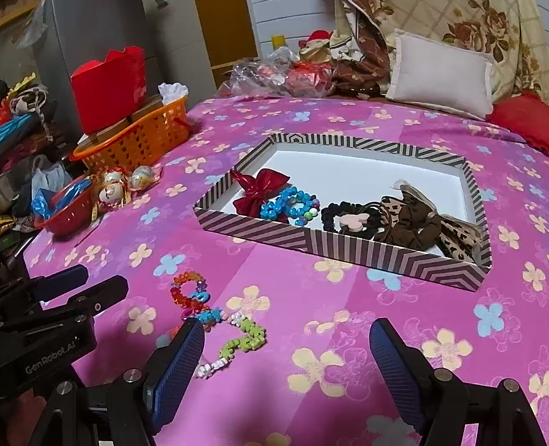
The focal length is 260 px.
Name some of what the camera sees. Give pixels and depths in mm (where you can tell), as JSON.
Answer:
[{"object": "red bow", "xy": [258, 191], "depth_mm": 336}, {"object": "red bowl", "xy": [66, 212], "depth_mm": 373}, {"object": "orange basket", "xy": [142, 138], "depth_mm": 526}, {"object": "black hair tie", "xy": [350, 218]}, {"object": "green bead string", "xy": [245, 340]}, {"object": "orange bead bracelet", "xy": [188, 290]}]

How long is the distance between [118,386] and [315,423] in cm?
14.4

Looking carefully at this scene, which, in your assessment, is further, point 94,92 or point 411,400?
point 94,92

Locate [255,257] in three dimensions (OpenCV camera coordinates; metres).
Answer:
(-0.021, 0.037, 0.278)

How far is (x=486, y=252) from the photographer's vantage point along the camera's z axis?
183mm

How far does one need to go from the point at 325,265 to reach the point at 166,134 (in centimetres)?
53.6

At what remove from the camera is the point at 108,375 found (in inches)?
7.36

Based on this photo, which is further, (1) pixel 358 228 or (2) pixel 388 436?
(1) pixel 358 228

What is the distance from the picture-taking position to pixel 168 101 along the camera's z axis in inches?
22.17

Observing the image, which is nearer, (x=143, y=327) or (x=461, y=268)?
(x=461, y=268)

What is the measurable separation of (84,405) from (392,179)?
395mm

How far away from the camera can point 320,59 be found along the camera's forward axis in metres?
0.961

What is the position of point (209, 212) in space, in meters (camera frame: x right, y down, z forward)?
(-0.075, -0.013, 0.294)

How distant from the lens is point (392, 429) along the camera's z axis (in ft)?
0.405

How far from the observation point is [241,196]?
369 mm

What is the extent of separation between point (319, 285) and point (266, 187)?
16.1 cm

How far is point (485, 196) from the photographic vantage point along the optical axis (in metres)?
0.293

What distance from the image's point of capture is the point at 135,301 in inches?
10.11
